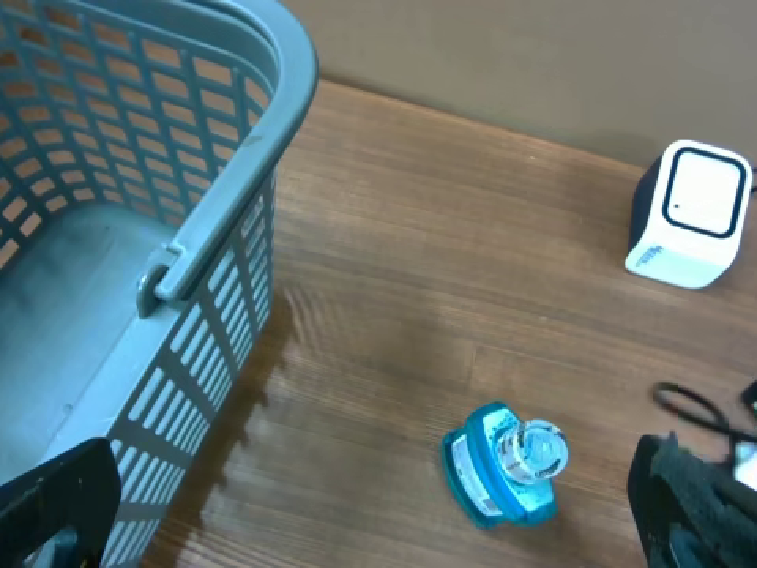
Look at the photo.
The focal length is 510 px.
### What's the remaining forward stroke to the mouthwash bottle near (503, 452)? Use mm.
Approximately 156 millimeters.

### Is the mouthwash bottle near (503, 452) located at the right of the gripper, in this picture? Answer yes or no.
Yes.

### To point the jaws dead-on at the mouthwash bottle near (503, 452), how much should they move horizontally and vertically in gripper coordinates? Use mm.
Right by 76 millimeters; down by 149 millimeters.

